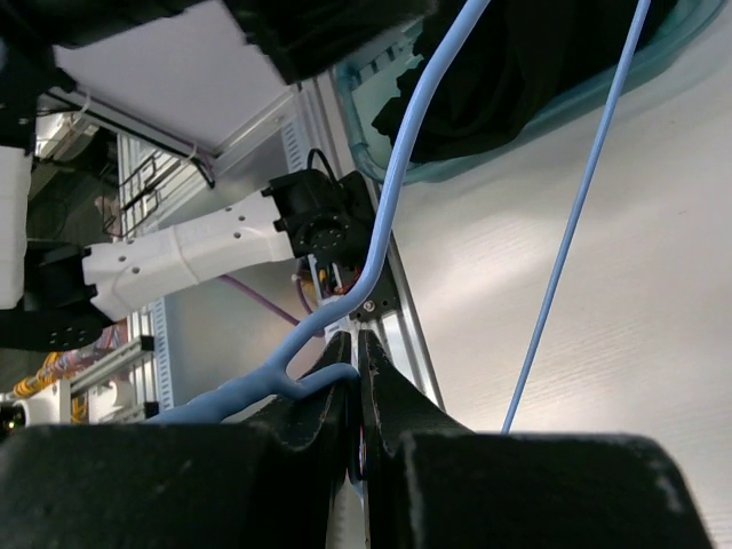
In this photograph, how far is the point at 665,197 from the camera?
1.308 feet

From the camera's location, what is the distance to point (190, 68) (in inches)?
24.84

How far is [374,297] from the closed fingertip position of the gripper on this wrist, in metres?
0.398

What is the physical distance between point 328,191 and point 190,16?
31.7cm

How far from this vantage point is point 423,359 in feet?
1.659

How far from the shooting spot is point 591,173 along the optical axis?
43.1 centimetres

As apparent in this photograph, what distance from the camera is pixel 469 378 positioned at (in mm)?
473

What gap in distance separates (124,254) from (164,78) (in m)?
0.341

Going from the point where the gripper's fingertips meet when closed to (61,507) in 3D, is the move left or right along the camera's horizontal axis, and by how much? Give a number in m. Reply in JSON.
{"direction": "left", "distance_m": 0.017}

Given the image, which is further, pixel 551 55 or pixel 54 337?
pixel 54 337

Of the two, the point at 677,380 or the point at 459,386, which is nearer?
the point at 677,380

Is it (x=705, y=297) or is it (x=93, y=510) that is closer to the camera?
(x=93, y=510)

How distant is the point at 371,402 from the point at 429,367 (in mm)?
424

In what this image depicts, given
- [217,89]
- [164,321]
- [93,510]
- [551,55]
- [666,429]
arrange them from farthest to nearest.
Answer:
[164,321], [217,89], [666,429], [551,55], [93,510]

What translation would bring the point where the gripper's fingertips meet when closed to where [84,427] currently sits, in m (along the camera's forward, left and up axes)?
(-0.115, 0.018, 0.009)

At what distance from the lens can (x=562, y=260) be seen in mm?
431

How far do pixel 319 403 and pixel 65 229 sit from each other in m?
3.288

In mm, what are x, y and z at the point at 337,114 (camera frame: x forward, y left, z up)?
(646, 40, 236)

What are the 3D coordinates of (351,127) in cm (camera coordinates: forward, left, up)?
(55.1, 1.7, 18.6)

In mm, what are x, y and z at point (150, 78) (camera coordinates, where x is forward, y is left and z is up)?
(629, 305, 284)

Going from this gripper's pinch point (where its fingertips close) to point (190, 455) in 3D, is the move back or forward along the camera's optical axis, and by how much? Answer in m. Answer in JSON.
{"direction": "back", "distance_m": 0.116}

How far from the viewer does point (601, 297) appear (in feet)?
1.359

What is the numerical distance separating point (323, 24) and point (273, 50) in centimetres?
2.7

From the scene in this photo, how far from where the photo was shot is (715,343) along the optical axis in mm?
361

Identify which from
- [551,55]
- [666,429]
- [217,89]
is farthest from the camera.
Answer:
[217,89]

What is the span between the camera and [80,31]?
0.778 ft

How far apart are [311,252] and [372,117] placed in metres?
0.245
